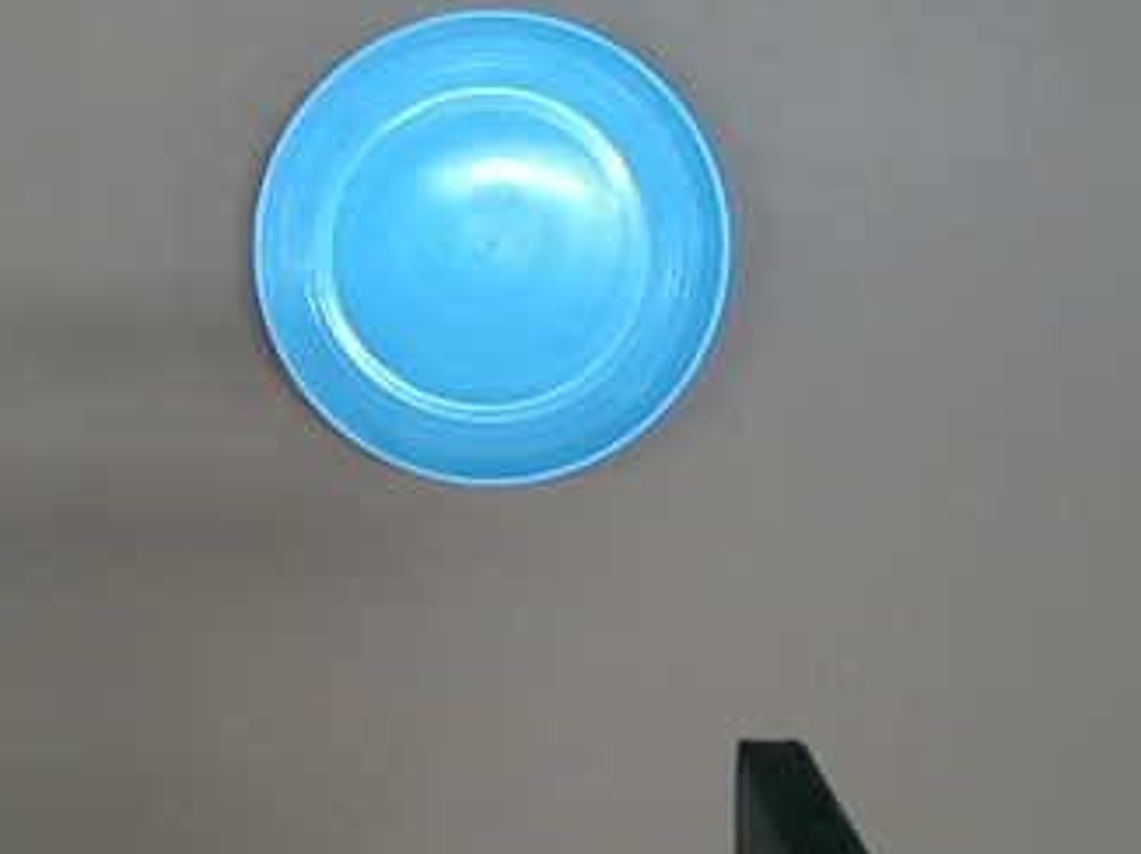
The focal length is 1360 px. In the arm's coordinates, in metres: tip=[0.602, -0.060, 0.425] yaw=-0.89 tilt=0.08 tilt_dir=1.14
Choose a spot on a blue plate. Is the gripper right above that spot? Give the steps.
Blue plate: pixel (491, 225)
Spot straight below the gripper: (424, 369)
Offset right in the image ≈ 0.029 m
Offset up in the image ≈ 0.061 m
Image right, in the arm's axes = (cos(yaw), sin(yaw)) = (cos(-0.89), sin(-0.89)) = (0.629, -0.777)
Image up, in the arm's axes = (-sin(yaw), cos(yaw)) = (0.777, 0.629)
Move = offset right · image right + offset up · image up = 0.029 · (0.629, -0.777) + 0.061 · (0.777, 0.629) = (0.066, 0.016) m
Goal = tip + move = (0.602, -0.060) + (0.066, 0.016) = (0.668, -0.044) m
Length of the move = √(0.066² + 0.016²) = 0.068 m
Lined up (within 0.02 m)? 0.068 ≥ 0.02, so no
